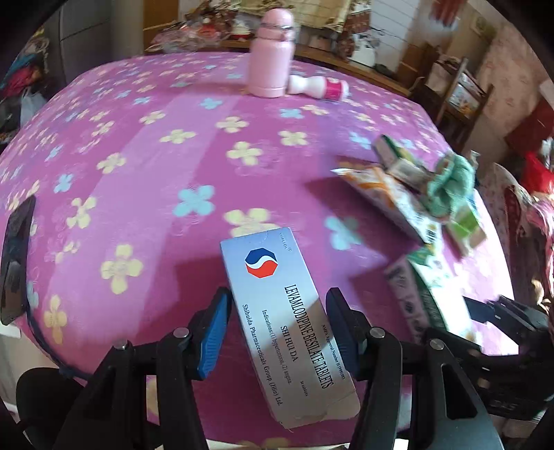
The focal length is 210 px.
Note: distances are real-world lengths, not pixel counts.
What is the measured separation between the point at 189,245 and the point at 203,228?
0.02m

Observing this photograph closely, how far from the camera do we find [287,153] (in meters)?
0.23

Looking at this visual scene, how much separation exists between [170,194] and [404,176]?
25.4 cm

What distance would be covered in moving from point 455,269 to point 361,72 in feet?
4.63

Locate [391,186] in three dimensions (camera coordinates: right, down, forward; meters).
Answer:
(0.117, -0.052, 0.189)

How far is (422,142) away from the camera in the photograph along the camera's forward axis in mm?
362

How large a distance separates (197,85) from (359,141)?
0.32 m

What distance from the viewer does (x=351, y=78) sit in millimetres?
534

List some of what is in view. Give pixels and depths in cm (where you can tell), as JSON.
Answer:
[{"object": "purple flowered tablecloth", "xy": [156, 173], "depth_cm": 18.6}, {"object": "carton", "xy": [426, 298], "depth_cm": 12.8}, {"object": "silver-blue tablet box", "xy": [280, 312], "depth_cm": 10.5}, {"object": "black phone", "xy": [16, 263]}]

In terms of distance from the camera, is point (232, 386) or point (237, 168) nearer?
point (232, 386)

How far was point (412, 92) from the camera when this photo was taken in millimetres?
1143

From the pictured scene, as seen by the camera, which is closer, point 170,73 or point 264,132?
point 264,132

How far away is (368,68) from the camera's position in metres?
1.08

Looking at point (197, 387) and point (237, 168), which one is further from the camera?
point (237, 168)

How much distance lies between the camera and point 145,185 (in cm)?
17.6

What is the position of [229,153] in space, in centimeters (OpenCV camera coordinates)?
(-5.2, -9.2, 21.5)

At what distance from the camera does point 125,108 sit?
25.2cm

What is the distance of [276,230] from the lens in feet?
0.43
